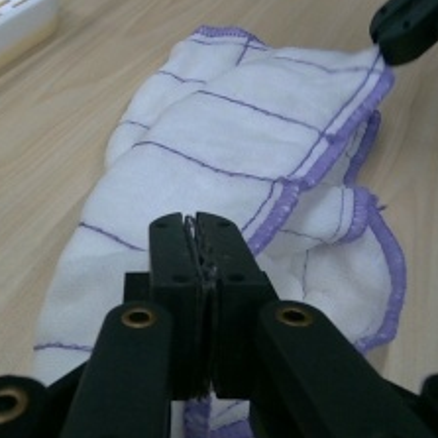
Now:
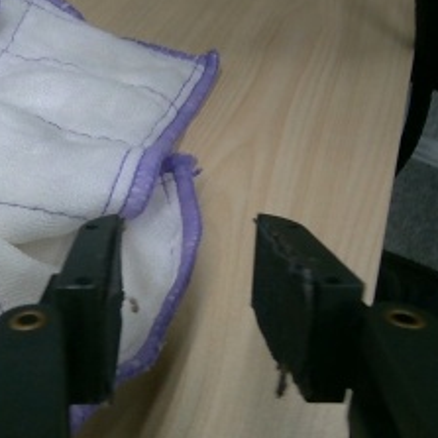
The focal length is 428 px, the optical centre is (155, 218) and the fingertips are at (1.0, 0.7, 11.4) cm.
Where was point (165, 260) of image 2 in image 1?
[377, 273]
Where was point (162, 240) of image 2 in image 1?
[371, 257]
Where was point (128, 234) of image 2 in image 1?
[341, 251]
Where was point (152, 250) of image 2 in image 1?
[364, 264]
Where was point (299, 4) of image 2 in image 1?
[436, 64]
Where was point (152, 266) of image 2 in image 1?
[367, 276]
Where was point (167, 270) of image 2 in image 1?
[381, 281]
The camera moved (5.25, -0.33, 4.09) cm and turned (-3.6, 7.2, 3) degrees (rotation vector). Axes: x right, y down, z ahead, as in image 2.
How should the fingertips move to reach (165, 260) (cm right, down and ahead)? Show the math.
Same point in image 1: (377, 273)
Lens distortion: small
With the camera's turn undone = (377, 273) rotated by (3.6, -7.2, -3) degrees = (313, 234)
Disparity in x = 313 - 165 = 148 px
Pixels from centre = 313 - 155 = 158 px
Depth = (focal length · move right - pixels from centre · move ahead) / disparity = (428 · 5.25 - 158 · 4.09) / 148 = (2247 - 646.22) / 148 = 1600.78 / 148 = 10.8 cm
Right of the camera = (x - centre x) · depth / focal length = (165 - 155) · 10.8 / 428 = 0.3 cm
Down from the camera = (y - centre y) · depth / focal length = (260 - 218) · 10.8 / 428 = 1.1 cm
Offset = (right, down, depth) - fingertips = (0.3, 1.1, 10.8) - (1.0, 0.7, 11.4) = (-0.7, 0.4, -0.6) cm
Would the fingertips close on that exact spot? yes
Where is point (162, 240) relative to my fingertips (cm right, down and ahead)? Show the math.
Same point in image 1: (371, 257)
Lens distortion: small
With the camera's turn undone = (371, 257) rotated by (3.6, -7.2, -3) degrees = (308, 219)
Disparity in x = 308 - 162 = 146 px
Pixels from centre = 308 - 155 = 153 px
Depth = (focal length · move right - pixels from centre · move ahead) / disparity = (428 · 5.25 - 153 · 4.09) / 146 = (2247 - 625.77) / 146 = 1621.23 / 146 = 11.1 cm
Right of the camera = (x - centre x) · depth / focal length = (162 - 155) · 11.1 / 428 = 0.2 cm
Down from the camera = (y - centre y) · depth / focal length = (240 - 218) · 11.1 / 428 = 0.6 cm
Offset = (right, down, depth) - fingertips = (0.2, 0.6, 11.1) - (1.0, 0.7, 11.4) = (-0.8, -0.1, -0.3) cm
Would the fingertips close on that exact spot? yes
